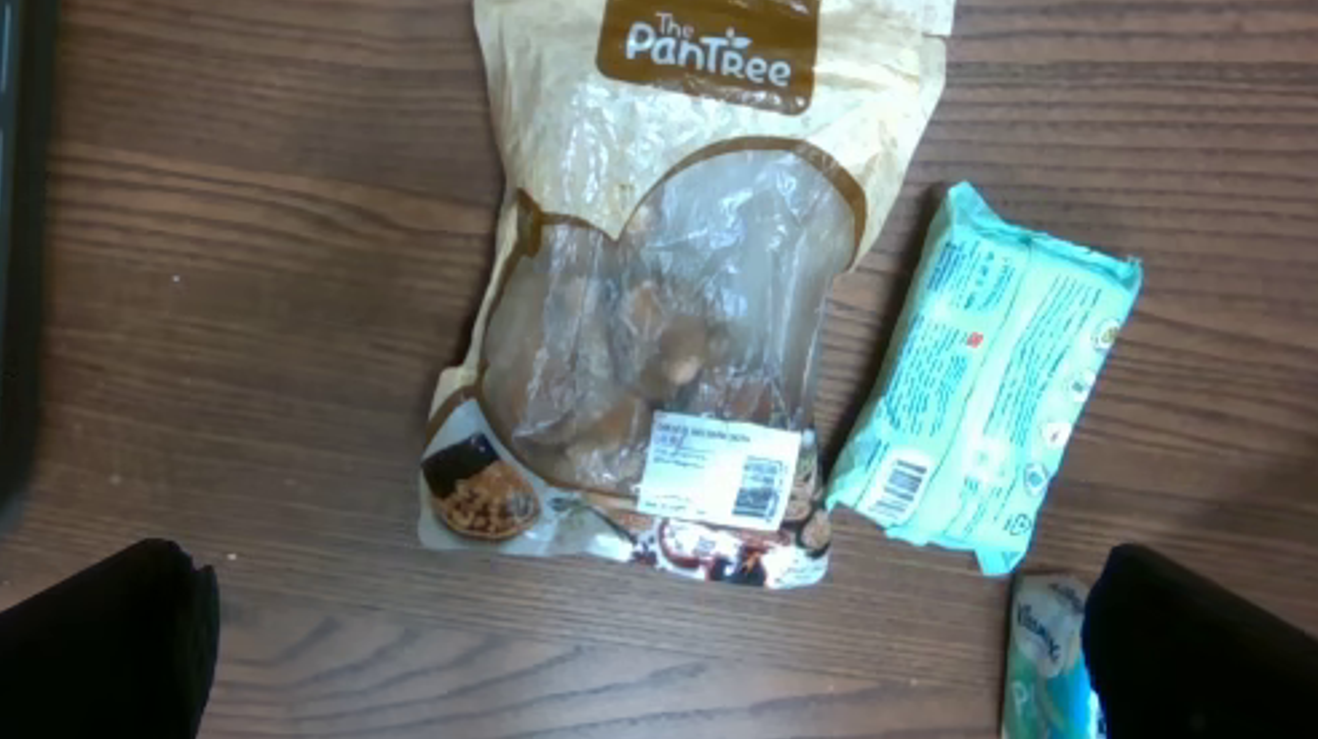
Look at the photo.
If a vertical line is drawn on the image halfway between the beige Pantree snack pouch and the teal packet seen at x=1021, y=298, is the beige Pantree snack pouch to its right or left?
A) left
B) right
=> A
If you number the objects in this photo along a horizontal line so that the teal packet seen at x=1021, y=298 gets a larger number than the beige Pantree snack pouch, do you start counting from the left or right?
A) right
B) left
=> B
Using screen coordinates where y increases downward, is the dy needed to move a cursor from the beige Pantree snack pouch to the teal packet seen at x=1021, y=298 negative or positive?
A) positive
B) negative
=> A
